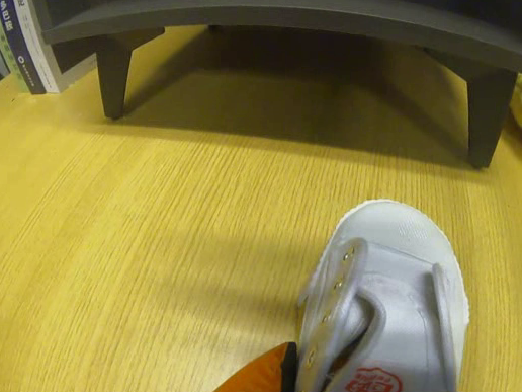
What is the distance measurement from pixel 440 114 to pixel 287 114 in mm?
140

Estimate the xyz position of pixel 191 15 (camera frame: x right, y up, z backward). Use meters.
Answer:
(-0.047, 0.127, -0.173)

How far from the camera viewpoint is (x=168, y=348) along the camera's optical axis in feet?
0.53

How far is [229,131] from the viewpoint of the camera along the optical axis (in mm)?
273

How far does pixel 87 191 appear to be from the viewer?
0.25 m

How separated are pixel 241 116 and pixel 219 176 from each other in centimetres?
8.0

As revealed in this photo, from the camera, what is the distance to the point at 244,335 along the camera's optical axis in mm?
162

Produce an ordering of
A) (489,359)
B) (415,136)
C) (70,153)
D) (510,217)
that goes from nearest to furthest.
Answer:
(489,359) → (510,217) → (415,136) → (70,153)

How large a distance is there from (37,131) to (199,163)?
0.24 metres

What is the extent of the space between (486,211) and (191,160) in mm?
223

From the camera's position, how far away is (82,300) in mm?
186

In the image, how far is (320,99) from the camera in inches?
11.40

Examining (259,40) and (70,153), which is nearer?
(70,153)

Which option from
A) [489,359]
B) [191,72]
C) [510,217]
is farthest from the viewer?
[191,72]

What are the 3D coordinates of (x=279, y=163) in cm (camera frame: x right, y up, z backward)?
(1.3, 2.7, -24.1)

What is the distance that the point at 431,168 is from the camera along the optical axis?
0.22 m

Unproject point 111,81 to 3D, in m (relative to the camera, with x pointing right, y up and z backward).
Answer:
(-0.146, 0.125, -0.277)

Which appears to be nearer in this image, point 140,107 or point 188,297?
point 188,297

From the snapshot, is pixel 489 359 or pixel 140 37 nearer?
pixel 489 359

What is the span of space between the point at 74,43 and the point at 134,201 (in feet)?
1.02

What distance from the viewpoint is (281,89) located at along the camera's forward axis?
307 mm

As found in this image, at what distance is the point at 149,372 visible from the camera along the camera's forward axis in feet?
0.50

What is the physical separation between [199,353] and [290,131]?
7.75 inches
